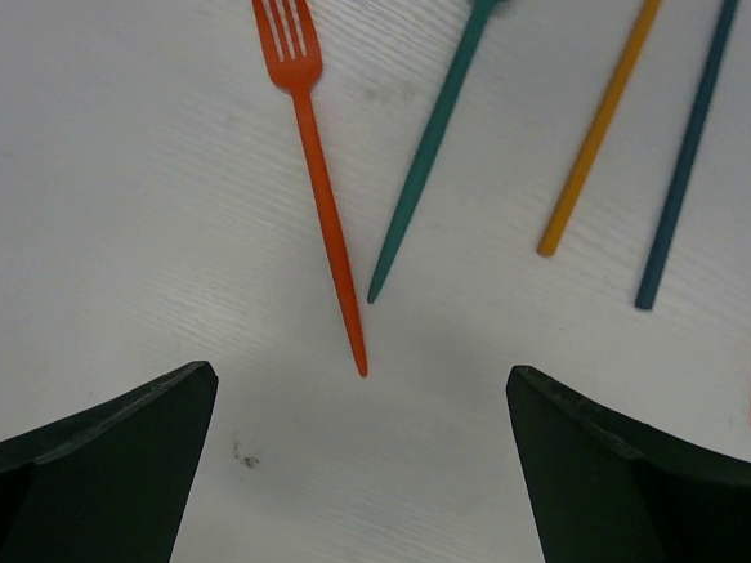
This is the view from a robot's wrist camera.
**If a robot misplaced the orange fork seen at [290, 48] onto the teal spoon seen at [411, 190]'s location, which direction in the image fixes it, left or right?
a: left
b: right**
a

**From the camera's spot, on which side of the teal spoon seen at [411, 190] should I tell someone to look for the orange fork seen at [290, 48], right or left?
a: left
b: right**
a

